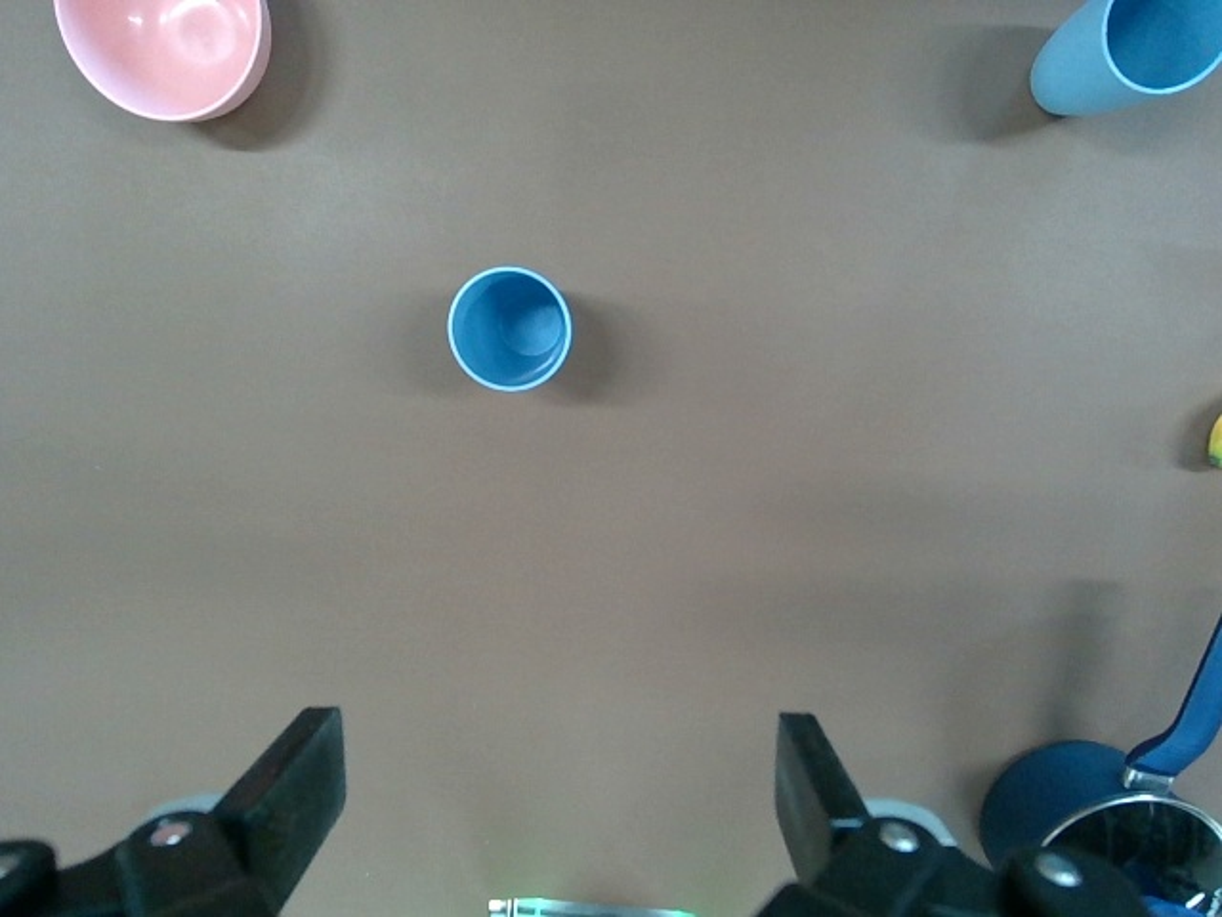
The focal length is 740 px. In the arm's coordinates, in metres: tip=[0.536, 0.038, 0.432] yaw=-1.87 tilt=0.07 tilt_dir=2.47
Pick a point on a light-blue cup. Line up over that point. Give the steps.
Light-blue cup: pixel (510, 323)
Where the gripper would land: (611, 436)
Error right in the image: about -0.076 m
Error up in the image: about 0.090 m
Image right, in the arm's axes = (cos(yaw), sin(yaw)) = (cos(-1.87), sin(-1.87)) = (-0.295, -0.956)
Image up, in the arm's axes = (-sin(yaw), cos(yaw)) = (0.956, -0.295)
Move = error right * image right + error up * image up = -0.076 * (-0.295, -0.956) + 0.090 * (0.956, -0.295) = (0.108, 0.046) m
New position = tip + move = (0.536, 0.038) + (0.108, 0.046) = (0.644, 0.084) m
Length of the move = sqrt(0.108^2 + 0.046^2) = 0.117 m
Already lined up (within 0.02 m)? 0.117 >= 0.02, so no
